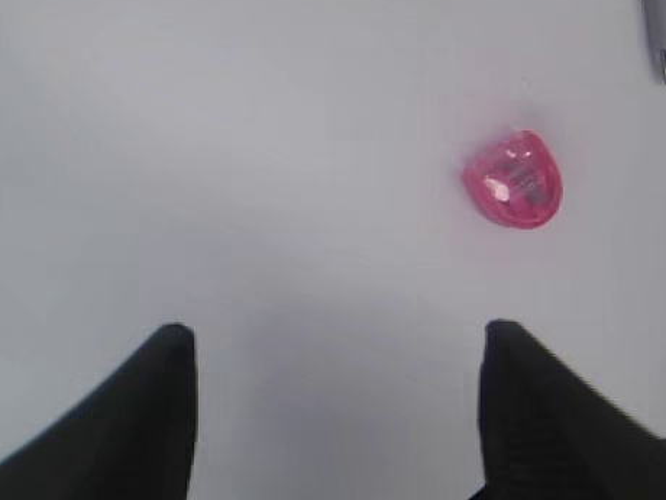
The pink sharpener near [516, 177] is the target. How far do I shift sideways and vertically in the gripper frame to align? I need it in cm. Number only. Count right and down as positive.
(8.0, 3.6)

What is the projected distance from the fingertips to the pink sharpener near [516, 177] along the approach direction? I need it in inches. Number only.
7.6

